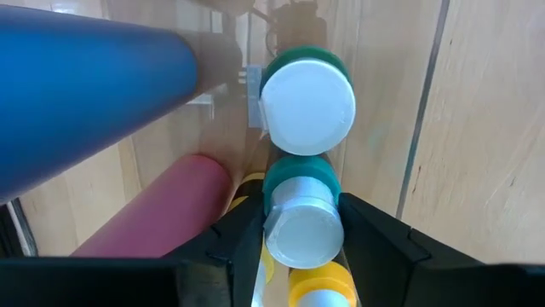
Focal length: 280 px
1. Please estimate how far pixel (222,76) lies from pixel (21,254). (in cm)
~23.5 centimetres
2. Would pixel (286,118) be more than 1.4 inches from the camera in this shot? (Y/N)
Y
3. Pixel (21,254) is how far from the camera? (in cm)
~23.3 centimetres
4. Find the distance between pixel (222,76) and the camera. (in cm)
~17.0 centimetres
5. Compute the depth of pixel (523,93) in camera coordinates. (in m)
~0.163 metres
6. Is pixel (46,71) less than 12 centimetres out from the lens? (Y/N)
Y
